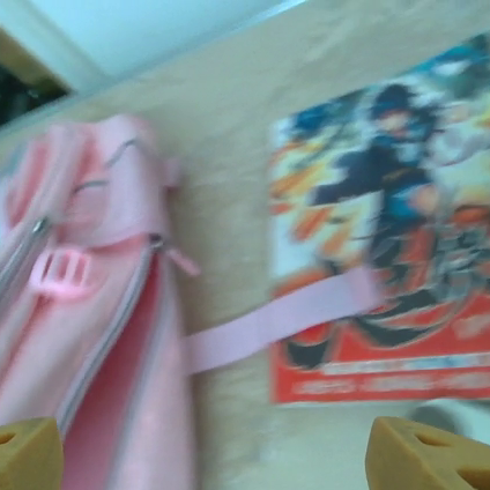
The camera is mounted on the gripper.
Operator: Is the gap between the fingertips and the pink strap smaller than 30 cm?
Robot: yes
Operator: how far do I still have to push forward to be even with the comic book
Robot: The comic book is 16.7 cm ahead.
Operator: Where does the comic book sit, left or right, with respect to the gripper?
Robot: Confirmed: right.
